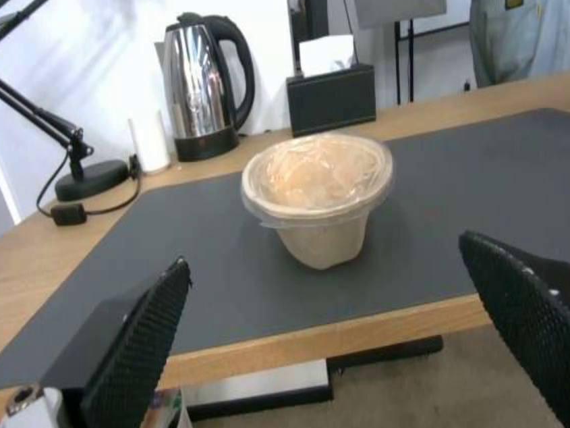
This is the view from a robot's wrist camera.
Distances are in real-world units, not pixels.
Pixel (7, 212) from pixel (526, 203), distance? Round it. Don't use digits.

one hundred twenty centimetres

Can you tell how far pixel (274, 120) is from the camera? Round it. Don't use digits.

eighty-seven centimetres

Find the depth of pixel (526, 203). Round it. Don't use digits.

thirty-four centimetres

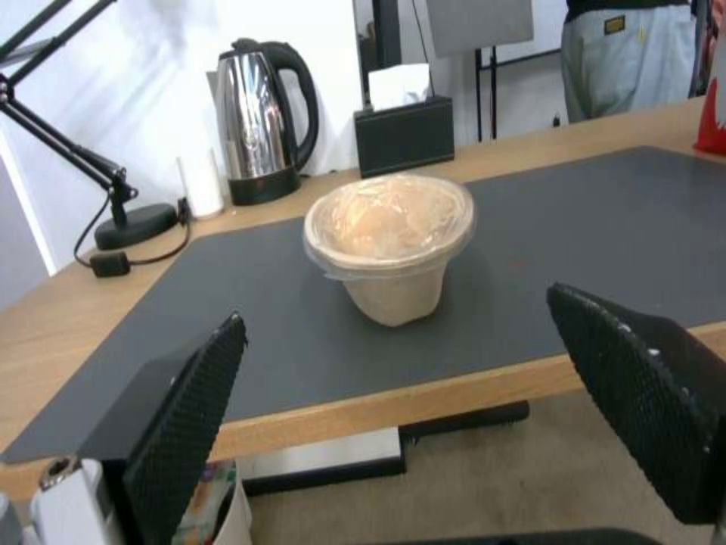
Pixel (269, 72) from pixel (284, 284), distance? Round it. Don't use digits.

forty-four centimetres

Can you tell how far pixel (614, 151) is from the camera? Round it. Don't use digits.

sixty-two centimetres

Find the depth of pixel (284, 284). Round it. Don't use digits.

forty-one centimetres

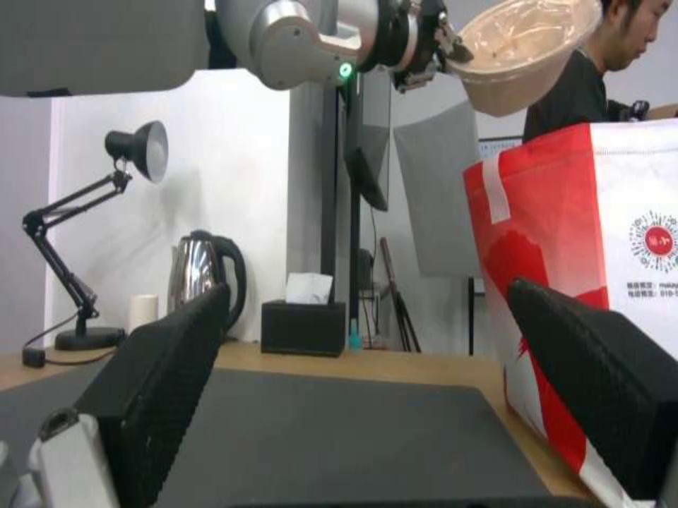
Pixel (19, 195) from pixel (636, 186), distance? Round it. Don't use digits.

one hundred forty-eight centimetres

Can you tell how far pixel (332, 103) is from the camera? Round it. Don't use digits.

one hundred ten centimetres

Find the depth of pixel (540, 121). Round it. Don't use digits.

one hundred ten centimetres

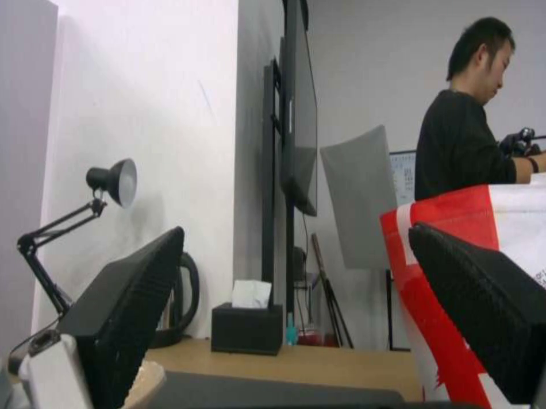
Pixel (315, 268) from pixel (33, 81), distance? Round it. Don't use digits.

two hundred fifty-six centimetres

Can you tell how far pixel (33, 81) is from the camera? Round it. Don't use digits.

one hundred thirteen centimetres

Find the depth of pixel (443, 103). Round it. Don't use digits.

one hundred twelve centimetres

